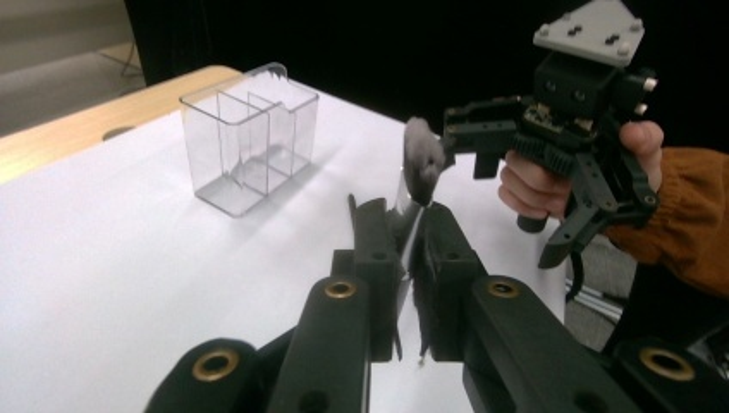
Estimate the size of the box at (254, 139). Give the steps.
Physical size: about 13.2 cm
Edges: (189, 164), (315, 117)
Size in the image = sqrt((315 - 189)^2 + (164 - 117)^2) = 134 px
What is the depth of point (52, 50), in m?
1.277
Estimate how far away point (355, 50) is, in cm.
104.8
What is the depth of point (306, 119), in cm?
38.4
